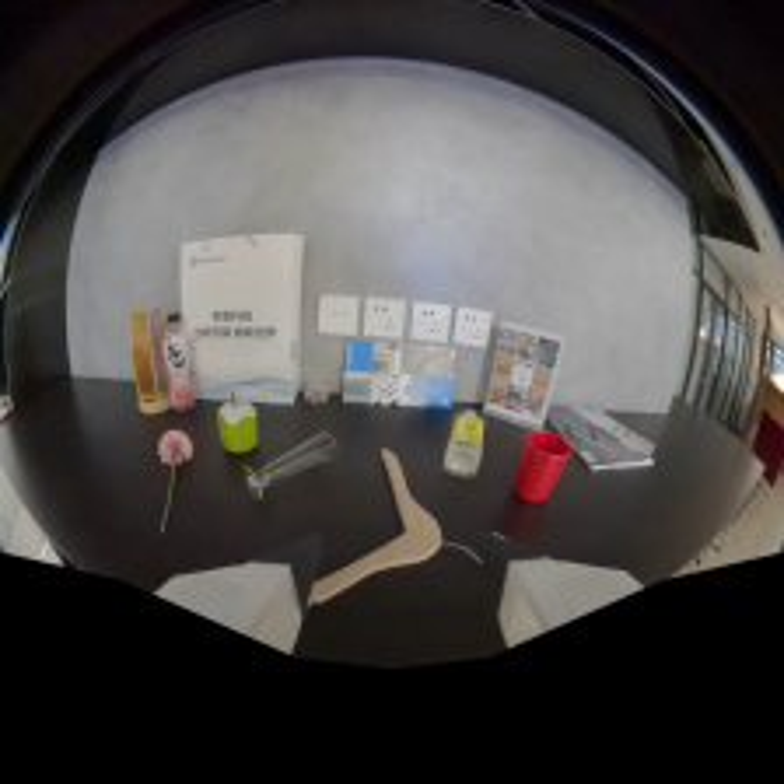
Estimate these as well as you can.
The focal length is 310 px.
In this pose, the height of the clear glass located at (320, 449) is 0.03 m.
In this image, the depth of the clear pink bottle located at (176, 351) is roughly 0.49 m.
